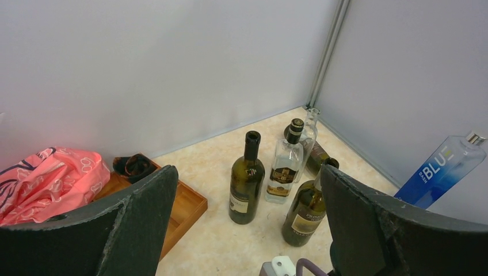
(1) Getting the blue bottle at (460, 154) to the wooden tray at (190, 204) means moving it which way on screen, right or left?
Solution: Left
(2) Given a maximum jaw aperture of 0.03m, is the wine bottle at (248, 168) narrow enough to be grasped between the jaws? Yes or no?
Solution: No
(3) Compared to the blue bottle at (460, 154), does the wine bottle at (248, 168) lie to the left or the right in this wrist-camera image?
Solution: Left
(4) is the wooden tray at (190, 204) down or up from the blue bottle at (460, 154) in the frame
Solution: Down
